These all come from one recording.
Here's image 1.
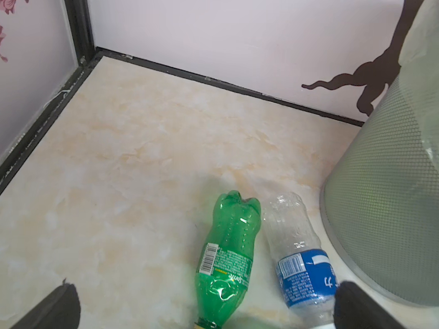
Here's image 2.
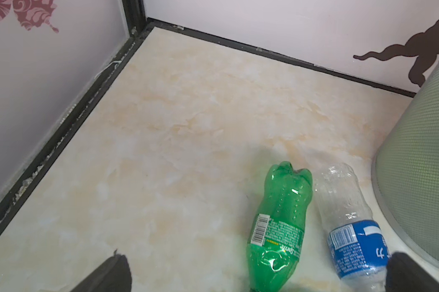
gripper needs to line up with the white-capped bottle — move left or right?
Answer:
Right
